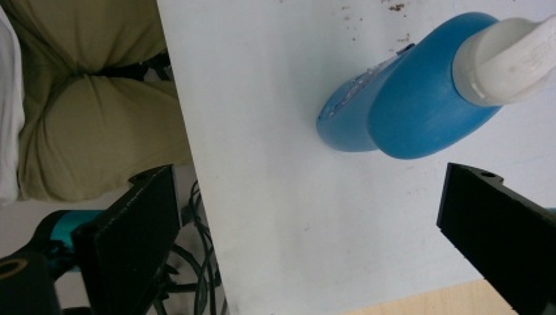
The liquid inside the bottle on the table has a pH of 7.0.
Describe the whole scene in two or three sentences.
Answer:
A blue bottle with a white top stands on a pale tabletop, seen from above between two black gripper jaws. To the left, a person in khaki trousers is beside the table, and dark cables hang below its edge.
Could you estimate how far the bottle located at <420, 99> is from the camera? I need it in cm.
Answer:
12.9 cm
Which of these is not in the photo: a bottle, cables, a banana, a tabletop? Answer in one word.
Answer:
Banana
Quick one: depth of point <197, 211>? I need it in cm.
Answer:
91.9 cm
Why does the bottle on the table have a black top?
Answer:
The bottle's top is white, not black.
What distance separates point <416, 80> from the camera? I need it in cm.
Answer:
12.8 cm
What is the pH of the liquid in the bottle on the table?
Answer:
The liquid in the bottle has a pH of 7.0.
